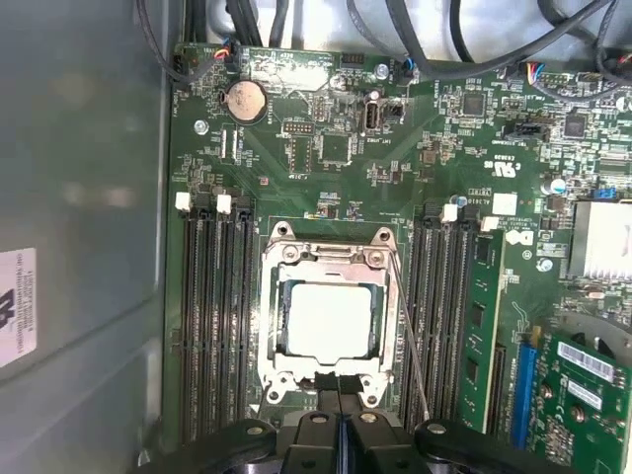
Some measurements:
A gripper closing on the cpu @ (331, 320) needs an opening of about 4.5 centimetres.
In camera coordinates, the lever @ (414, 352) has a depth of 21.5 centimetres.
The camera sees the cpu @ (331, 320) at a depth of 21.3 centimetres.
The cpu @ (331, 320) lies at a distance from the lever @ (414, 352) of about 4.9 centimetres.
